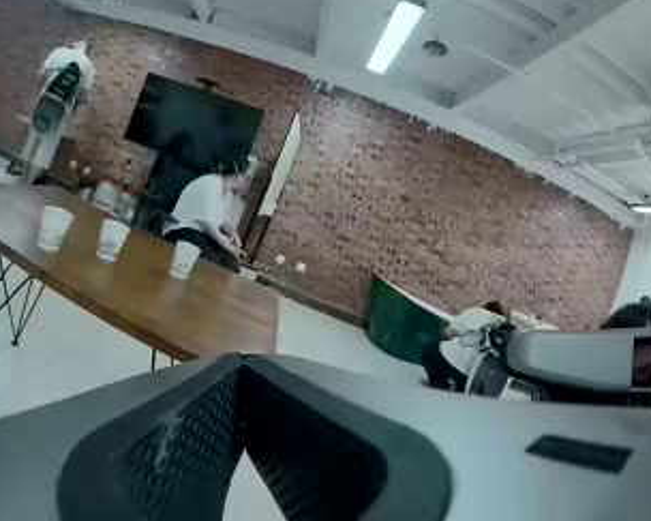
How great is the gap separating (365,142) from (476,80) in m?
1.399

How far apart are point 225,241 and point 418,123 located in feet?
8.916

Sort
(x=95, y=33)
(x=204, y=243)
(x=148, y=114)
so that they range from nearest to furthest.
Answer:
(x=204, y=243), (x=148, y=114), (x=95, y=33)

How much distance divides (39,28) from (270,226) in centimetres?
441.9

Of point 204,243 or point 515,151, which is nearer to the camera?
point 204,243

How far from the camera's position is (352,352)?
123.04 inches

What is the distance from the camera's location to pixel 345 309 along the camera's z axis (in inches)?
150.98

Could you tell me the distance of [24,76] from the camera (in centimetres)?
269.5

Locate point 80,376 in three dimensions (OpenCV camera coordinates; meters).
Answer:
(-0.996, 0.554, 1.133)

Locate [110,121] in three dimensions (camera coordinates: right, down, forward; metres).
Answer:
(-2.565, -1.624, 3.062)

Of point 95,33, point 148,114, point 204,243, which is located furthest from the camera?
point 95,33

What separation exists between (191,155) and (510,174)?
3.733 m

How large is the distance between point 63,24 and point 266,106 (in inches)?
127.82

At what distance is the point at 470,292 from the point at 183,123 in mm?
3751

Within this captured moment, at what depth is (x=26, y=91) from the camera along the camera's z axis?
275.1 cm

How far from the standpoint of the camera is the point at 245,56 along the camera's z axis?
3.184 metres

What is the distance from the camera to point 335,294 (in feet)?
12.433

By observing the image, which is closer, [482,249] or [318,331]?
[318,331]

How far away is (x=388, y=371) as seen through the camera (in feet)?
10.082

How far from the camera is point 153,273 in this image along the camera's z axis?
0.789 meters

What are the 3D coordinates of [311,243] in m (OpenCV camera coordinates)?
(-0.151, -0.188, 3.652)

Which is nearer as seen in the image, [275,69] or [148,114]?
[148,114]

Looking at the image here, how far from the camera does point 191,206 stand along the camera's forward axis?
201.9 centimetres
